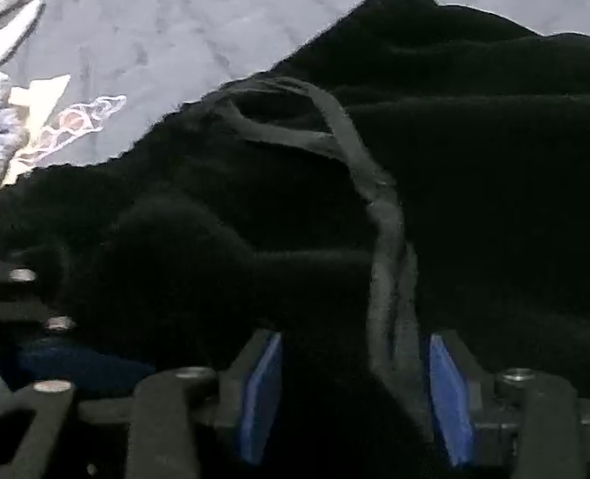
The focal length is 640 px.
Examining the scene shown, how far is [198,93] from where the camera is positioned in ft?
1.442

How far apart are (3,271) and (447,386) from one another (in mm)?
180

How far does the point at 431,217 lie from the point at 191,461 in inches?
6.92

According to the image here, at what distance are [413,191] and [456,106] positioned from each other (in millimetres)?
43

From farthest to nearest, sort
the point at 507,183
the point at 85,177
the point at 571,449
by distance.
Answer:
the point at 85,177, the point at 507,183, the point at 571,449

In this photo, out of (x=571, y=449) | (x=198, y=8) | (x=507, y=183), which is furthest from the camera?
(x=198, y=8)

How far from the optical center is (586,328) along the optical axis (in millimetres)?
196

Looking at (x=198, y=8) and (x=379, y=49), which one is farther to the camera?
(x=198, y=8)

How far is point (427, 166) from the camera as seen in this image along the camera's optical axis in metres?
0.242

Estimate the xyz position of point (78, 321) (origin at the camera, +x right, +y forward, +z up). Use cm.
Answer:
(-7.2, 20.6, -2.8)

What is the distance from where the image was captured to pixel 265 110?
0.288 m

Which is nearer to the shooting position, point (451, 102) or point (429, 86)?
point (451, 102)

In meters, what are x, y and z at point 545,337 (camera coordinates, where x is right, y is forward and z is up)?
(0.080, 0.197, -0.033)

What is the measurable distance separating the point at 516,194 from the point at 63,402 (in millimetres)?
186

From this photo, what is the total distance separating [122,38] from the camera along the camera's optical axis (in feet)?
1.758

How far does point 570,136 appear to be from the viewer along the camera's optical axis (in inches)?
9.16

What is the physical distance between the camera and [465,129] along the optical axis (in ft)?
0.798

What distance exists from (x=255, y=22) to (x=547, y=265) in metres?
0.351

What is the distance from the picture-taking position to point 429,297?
0.711 feet

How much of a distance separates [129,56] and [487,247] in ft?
1.264

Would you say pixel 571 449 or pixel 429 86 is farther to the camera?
pixel 429 86

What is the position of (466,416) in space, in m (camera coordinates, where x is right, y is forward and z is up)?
(0.026, 0.094, -0.028)

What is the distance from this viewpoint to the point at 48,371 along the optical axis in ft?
0.673
